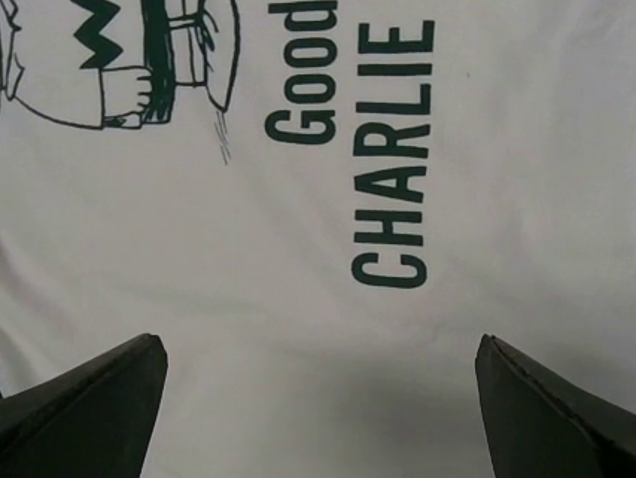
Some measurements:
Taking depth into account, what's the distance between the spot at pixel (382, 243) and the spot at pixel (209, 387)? Just about 10.6 centimetres.
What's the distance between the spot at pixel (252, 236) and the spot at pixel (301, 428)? I'd say 8.7 centimetres.
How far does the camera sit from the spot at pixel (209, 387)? I'd say 26.8 centimetres.
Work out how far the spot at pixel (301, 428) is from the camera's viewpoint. The camera is 25.4 centimetres from the spot at pixel (301, 428).
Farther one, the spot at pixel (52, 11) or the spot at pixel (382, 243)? The spot at pixel (52, 11) is the more distant one.
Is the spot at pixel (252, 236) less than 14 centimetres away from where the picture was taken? No.
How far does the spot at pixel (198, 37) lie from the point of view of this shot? I'd estimate 25.6 centimetres.
